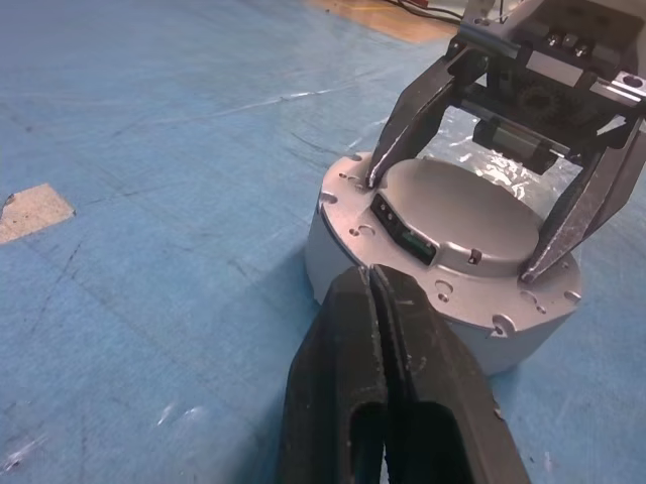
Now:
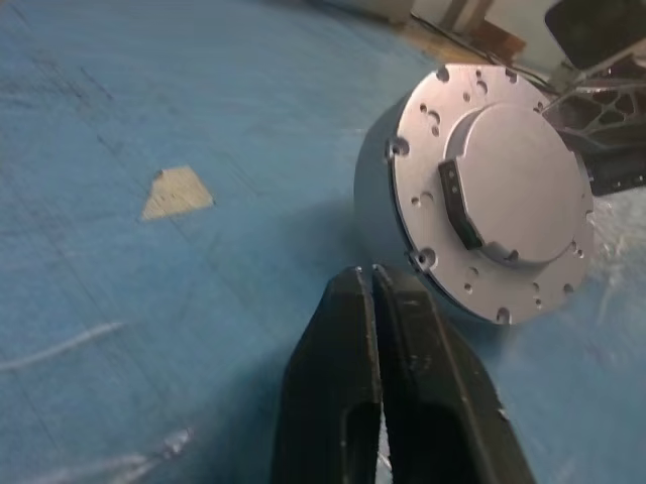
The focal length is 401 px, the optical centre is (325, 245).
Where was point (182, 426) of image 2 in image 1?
[30, 438]
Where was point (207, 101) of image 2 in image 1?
[72, 111]
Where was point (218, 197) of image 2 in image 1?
[79, 207]
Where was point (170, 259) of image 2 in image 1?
[22, 280]
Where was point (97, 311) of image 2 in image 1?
out of view
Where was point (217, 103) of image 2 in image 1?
[83, 111]
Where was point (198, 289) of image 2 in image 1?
[53, 303]
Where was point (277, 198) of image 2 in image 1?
[148, 194]
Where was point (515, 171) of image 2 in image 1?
moved
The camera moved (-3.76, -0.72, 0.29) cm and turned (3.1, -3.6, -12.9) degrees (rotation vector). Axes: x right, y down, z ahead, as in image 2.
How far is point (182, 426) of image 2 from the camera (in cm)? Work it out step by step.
In image 1: (30, 438)
Lens distortion: too large to triangulate
Estimated depth ≈ 8.7 cm
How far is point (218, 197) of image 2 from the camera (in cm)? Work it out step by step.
In image 1: (79, 207)
Lens distortion: small
Corrected for the turn = (79, 207) rotated by (-3.1, 3.6, 12.9) degrees = (125, 181)
Disparity in x = 125 - 218 = -93 px
Pixels from centre = 125 - 325 = -200 px
Depth = (focal length × move right - pixels from centre × move ahead) / disparity = (401 × (-3.76) - (-200) × 0.29) / (-93) = (-1507.76 - (-58)) / (-93) = -1449.76 / (-93) = 15.6 cm
